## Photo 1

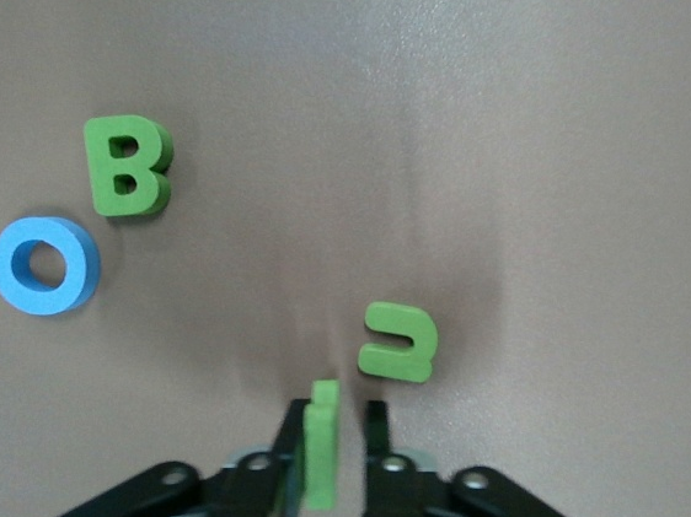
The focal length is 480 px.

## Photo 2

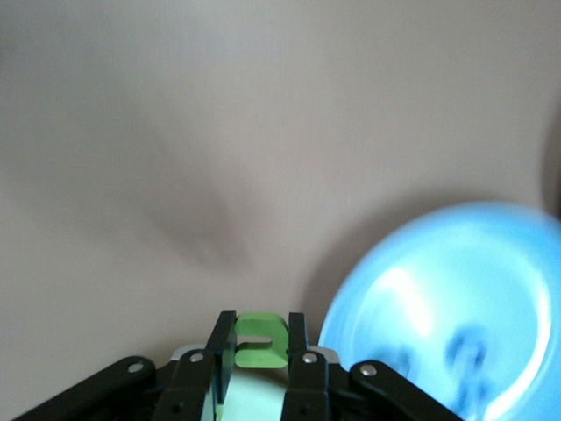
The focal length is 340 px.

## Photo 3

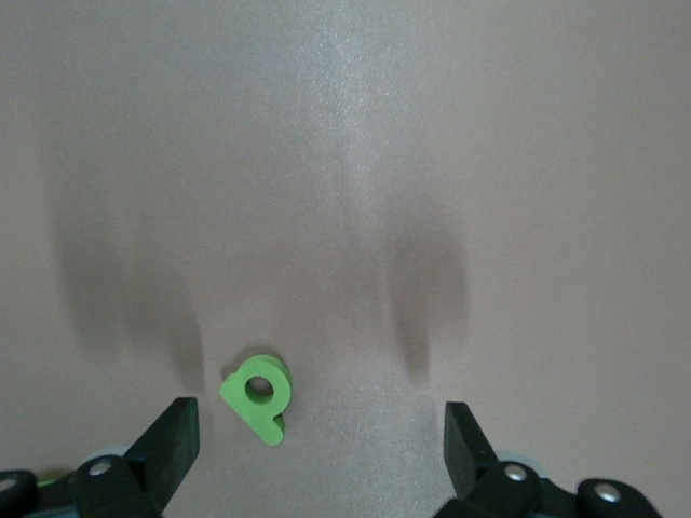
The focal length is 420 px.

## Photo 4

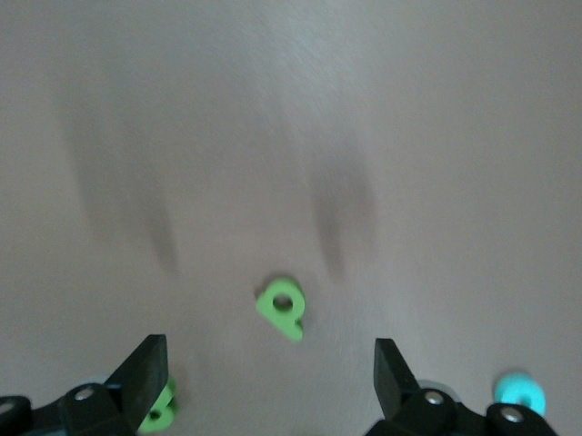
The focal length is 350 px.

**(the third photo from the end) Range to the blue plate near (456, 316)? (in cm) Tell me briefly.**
In camera coordinates, the blue plate near (456, 316) has a depth of 22.6 cm.

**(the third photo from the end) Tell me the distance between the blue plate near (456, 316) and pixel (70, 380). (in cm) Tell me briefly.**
The segment joining the blue plate near (456, 316) and pixel (70, 380) has a length of 26.3 cm.

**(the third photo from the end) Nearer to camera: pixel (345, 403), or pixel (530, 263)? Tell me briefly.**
Of pixel (345, 403) and pixel (530, 263), the one in front from the camera's view is pixel (345, 403).

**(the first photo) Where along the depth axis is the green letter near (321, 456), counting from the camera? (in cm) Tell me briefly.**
The green letter near (321, 456) lies at roughly 12.7 cm from the camera.

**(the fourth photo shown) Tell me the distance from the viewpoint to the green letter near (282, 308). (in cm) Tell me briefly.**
The distance between the lens and the green letter near (282, 308) is 20.4 cm.

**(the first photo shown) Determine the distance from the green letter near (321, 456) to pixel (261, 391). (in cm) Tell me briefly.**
Measured point to point, the green letter near (321, 456) and pixel (261, 391) are 4.5 cm apart.

